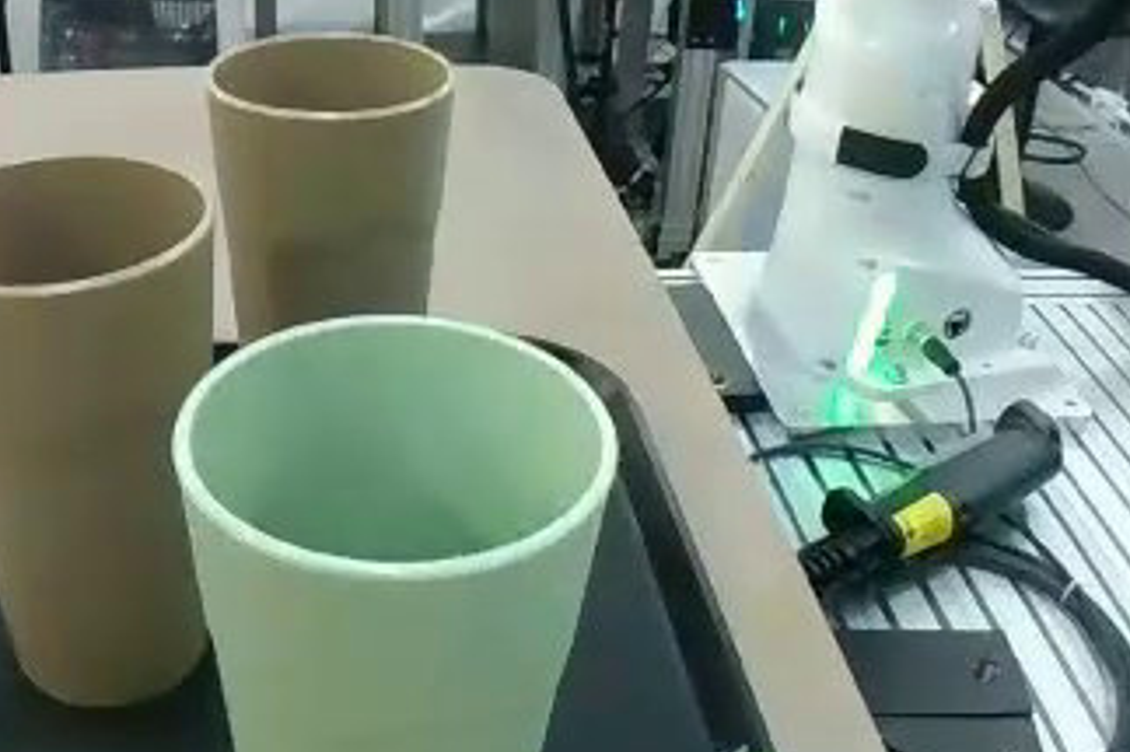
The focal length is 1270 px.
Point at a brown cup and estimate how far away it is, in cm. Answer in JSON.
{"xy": [68, 386], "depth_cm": 31.2}
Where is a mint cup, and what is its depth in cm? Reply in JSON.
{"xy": [393, 480], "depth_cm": 30.0}
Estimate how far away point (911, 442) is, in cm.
75.6
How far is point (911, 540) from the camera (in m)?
0.647
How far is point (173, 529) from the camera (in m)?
0.360
